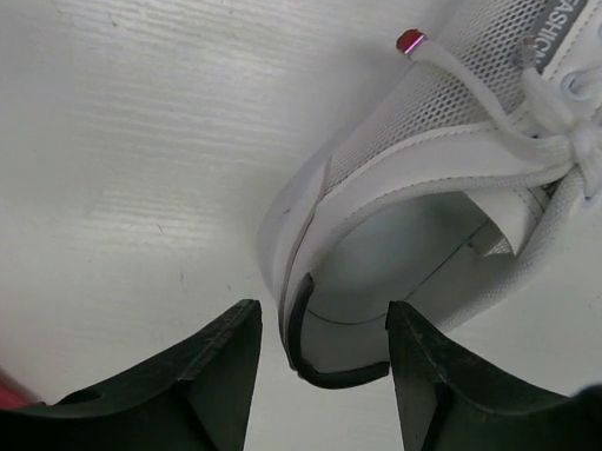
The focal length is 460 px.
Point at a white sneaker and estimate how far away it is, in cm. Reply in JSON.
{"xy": [543, 105], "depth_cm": 12.4}
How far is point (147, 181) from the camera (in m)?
0.20
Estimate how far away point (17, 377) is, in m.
0.23
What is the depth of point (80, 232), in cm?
20.7
